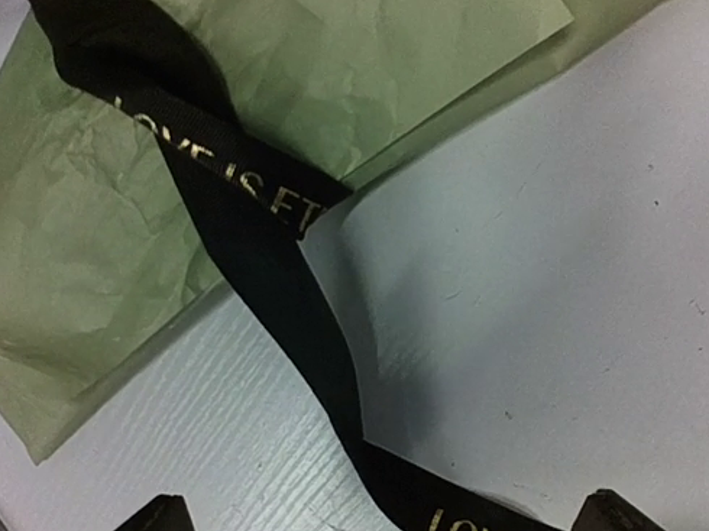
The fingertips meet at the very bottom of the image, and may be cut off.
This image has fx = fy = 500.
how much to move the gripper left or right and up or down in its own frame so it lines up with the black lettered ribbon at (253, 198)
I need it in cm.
Left by 3.8 centimeters, up by 4.7 centimeters.

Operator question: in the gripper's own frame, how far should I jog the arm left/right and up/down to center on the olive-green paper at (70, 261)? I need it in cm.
Left by 10.6 centimeters, up by 2.8 centimeters.

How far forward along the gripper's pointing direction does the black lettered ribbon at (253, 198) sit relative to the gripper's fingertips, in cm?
6.7 centimeters.

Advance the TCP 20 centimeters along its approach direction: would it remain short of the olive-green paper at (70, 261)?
No.

